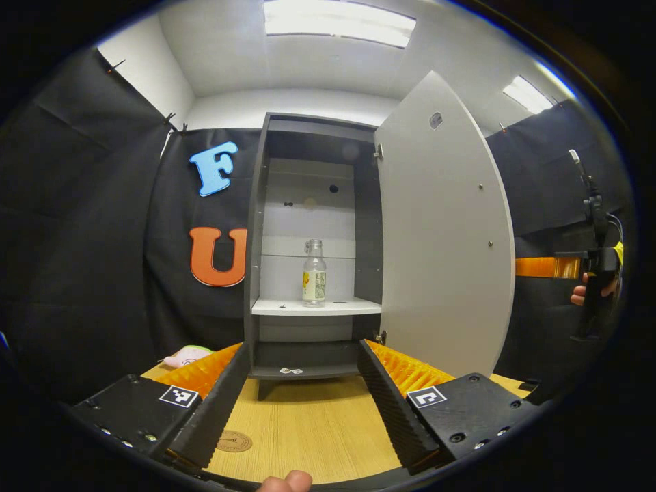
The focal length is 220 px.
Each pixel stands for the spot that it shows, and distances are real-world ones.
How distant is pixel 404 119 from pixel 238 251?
811mm

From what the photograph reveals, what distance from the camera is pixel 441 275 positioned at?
0.359 meters

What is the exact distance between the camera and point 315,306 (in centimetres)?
51.9

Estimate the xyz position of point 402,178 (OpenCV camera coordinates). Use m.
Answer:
(0.186, -0.189, 0.494)

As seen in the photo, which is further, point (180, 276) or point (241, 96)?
point (241, 96)

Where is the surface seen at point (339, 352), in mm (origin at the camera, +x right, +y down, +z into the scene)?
(38, 354, 569)

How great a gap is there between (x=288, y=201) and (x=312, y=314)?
0.475 metres

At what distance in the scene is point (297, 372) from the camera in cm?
43.2

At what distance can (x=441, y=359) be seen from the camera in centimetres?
31.0

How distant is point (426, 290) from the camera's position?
394 millimetres

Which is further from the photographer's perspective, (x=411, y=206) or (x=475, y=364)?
(x=411, y=206)

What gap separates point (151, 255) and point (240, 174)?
62.5 cm

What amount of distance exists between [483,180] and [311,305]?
479mm

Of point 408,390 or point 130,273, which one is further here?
point 130,273

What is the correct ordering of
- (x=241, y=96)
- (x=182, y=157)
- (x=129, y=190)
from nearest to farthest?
(x=129, y=190)
(x=182, y=157)
(x=241, y=96)

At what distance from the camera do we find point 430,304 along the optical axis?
37.4 cm

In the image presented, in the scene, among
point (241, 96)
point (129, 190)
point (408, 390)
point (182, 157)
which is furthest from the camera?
point (241, 96)

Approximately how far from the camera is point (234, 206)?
915 millimetres

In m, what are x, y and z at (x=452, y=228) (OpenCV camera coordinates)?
(0.219, -0.035, 0.339)

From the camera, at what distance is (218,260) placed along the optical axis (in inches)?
33.22

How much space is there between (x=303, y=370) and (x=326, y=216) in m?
0.573

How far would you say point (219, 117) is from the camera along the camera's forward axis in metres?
1.426

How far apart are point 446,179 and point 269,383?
0.750 m
